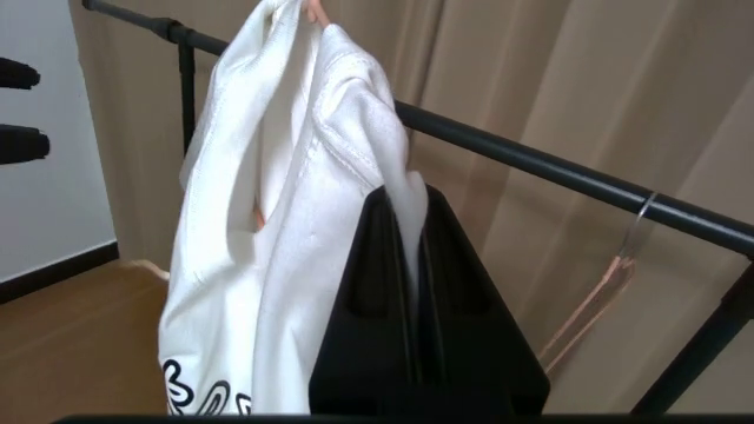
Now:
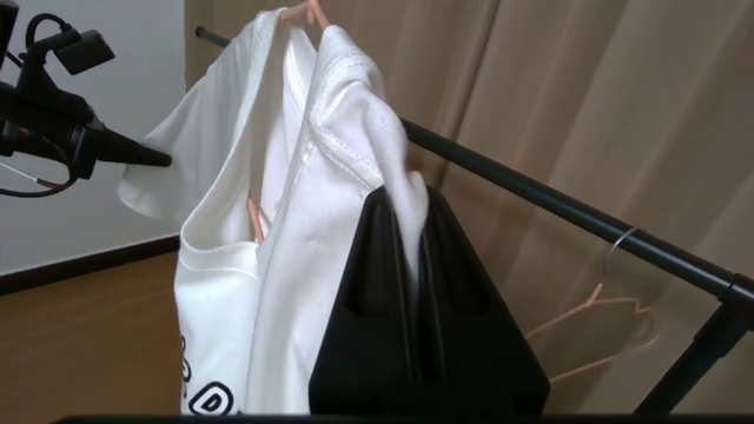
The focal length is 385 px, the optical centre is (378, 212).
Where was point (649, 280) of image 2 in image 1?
[628, 234]
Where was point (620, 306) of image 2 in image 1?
[600, 263]
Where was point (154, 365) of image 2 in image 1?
[100, 393]
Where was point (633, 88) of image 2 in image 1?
[603, 35]
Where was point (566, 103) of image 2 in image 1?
[532, 56]
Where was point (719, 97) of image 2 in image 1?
[692, 38]
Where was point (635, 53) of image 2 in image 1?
out of view
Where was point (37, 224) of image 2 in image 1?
out of view
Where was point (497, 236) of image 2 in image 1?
[468, 205]
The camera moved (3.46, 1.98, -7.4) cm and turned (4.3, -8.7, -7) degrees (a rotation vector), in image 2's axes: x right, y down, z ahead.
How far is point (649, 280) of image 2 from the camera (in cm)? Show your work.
In image 1: (628, 234)
Lens distortion: small
Corrected for the turn = (628, 234) rotated by (-4.3, 8.7, 7) degrees = (717, 306)
Parallax in x = 717 - 649 = 68 px
Pixels from centre = 717 - 378 = 339 px
Depth = (focal length * move right - pixels from centre * move ahead) / parallax = (385 * 3.46 - 339 * (-7.4)) / 68 = (1332.1 - (-2508.6)) / 68 = 3840.7 / 68 = 56.5 cm
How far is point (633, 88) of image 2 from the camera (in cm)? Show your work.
In image 1: (603, 35)
Lens distortion: small
Corrected for the turn = (603, 35) rotated by (-4.3, 8.7, 7) degrees = (702, 86)
Parallax in x = 702 - 633 = 69 px
Pixels from centre = 702 - 378 = 324 px
Depth = (focal length * move right - pixels from centre * move ahead) / parallax = (385 * 3.46 - 324 * (-7.4)) / 69 = (1332.1 - (-2397.6)) / 69 = 3729.7 / 69 = 54.1 cm
